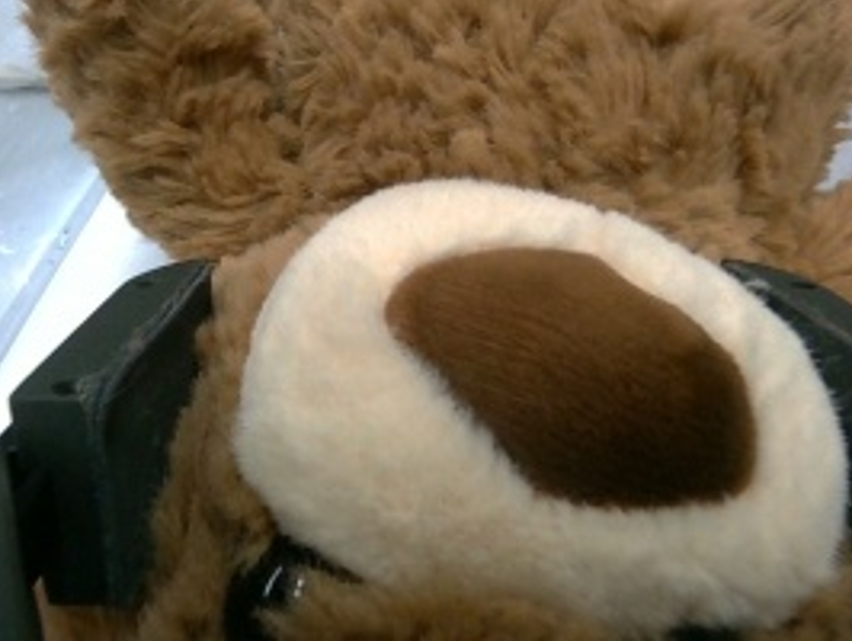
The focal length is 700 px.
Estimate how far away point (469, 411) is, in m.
0.07
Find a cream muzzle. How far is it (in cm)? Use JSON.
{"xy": [539, 402], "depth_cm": 6.5}
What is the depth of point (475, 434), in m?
0.07
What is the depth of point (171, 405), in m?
0.08
